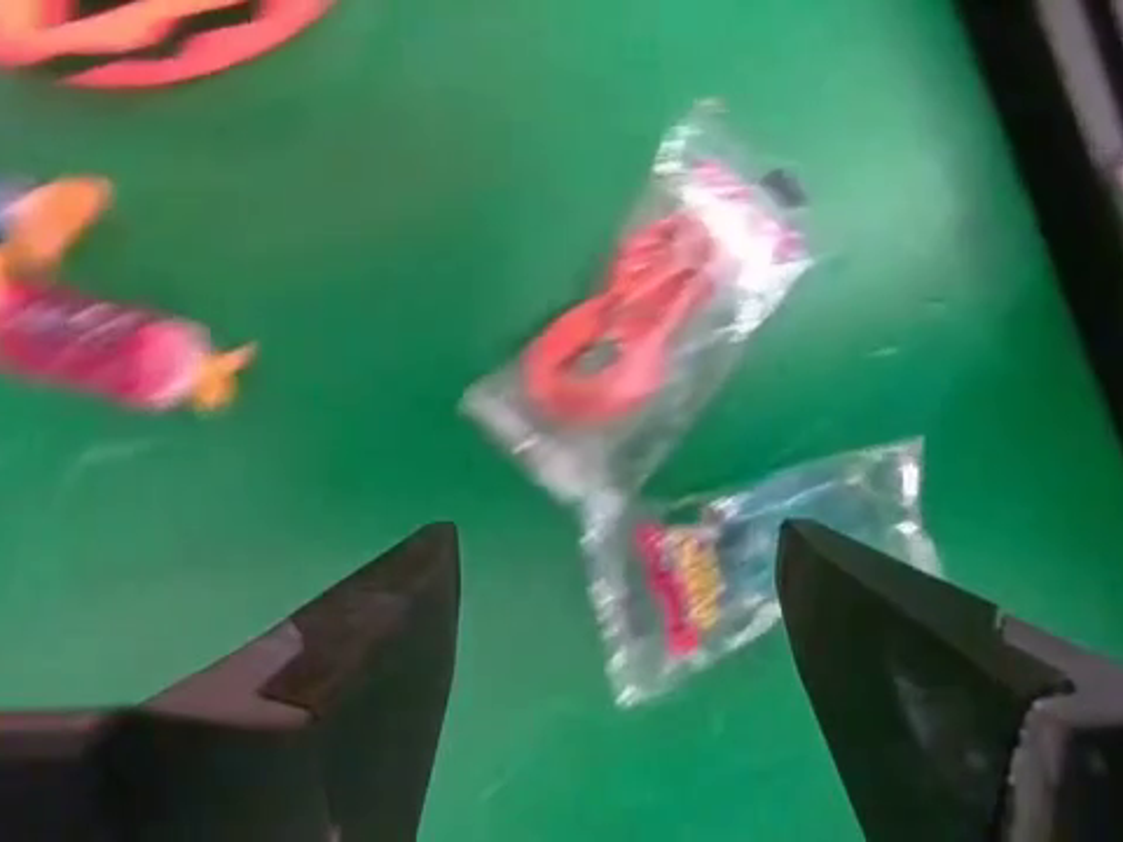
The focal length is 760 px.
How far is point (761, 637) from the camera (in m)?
0.164
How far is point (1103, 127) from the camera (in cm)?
14.1
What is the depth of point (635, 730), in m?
0.164
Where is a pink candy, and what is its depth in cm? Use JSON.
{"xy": [94, 347], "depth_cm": 14.2}
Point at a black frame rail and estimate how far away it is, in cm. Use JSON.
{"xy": [1110, 258], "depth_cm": 14.7}
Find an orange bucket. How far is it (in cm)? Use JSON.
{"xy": [106, 36], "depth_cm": 13.7}
